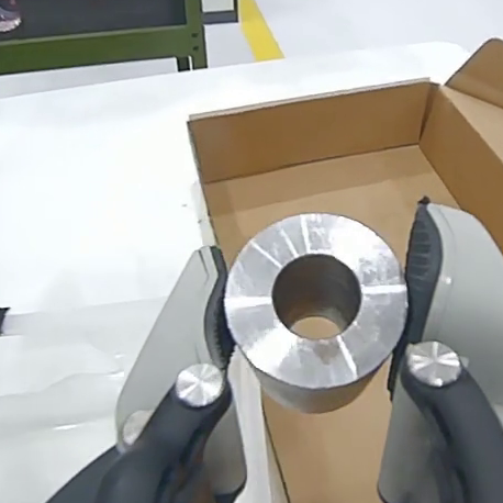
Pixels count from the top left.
Could you tell me whether the silver metal cylinder would fit into a gap 6.7 centimetres wide?
a: No
b: Yes
b
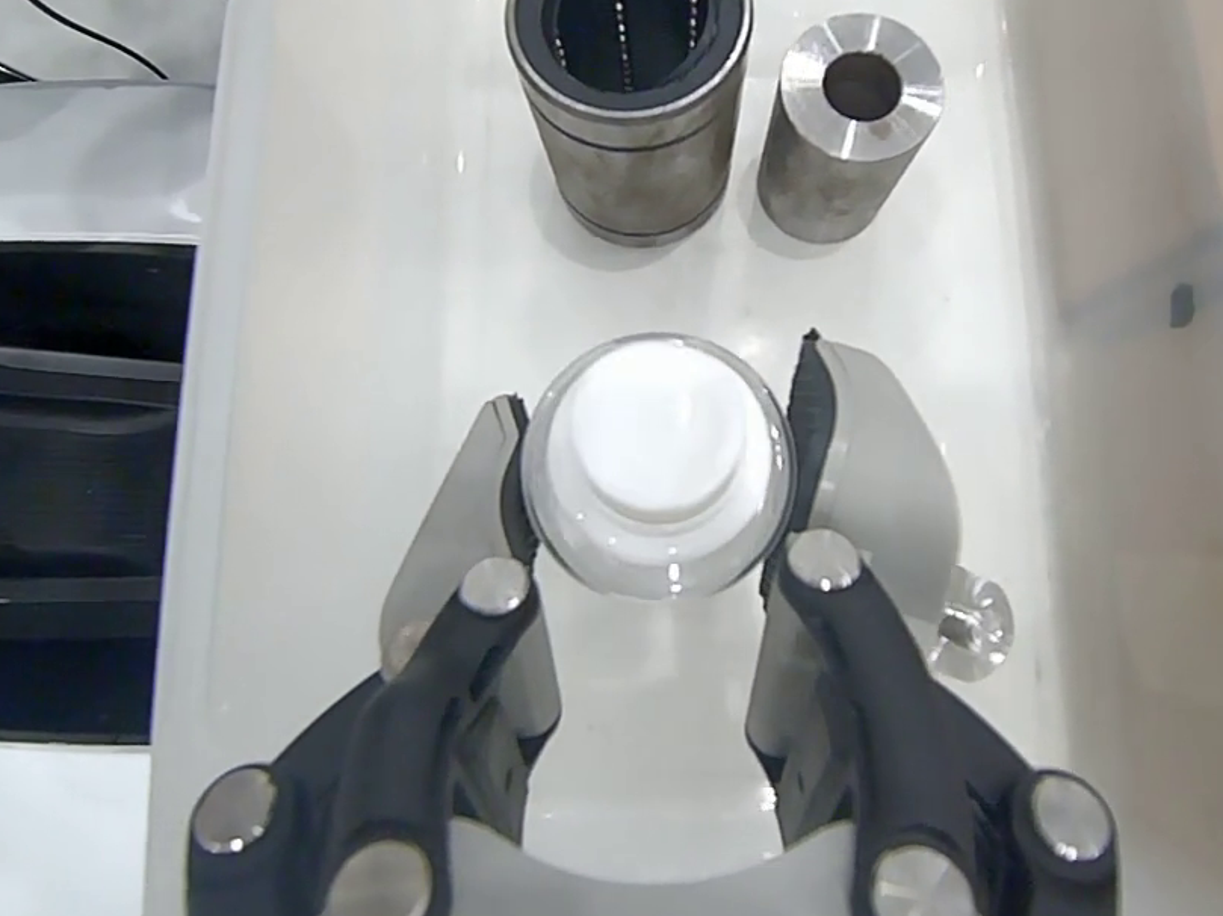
Could you tell me whether the steel bushing would fit into a gap 7.2 centimetres wide?
a: No
b: Yes
b
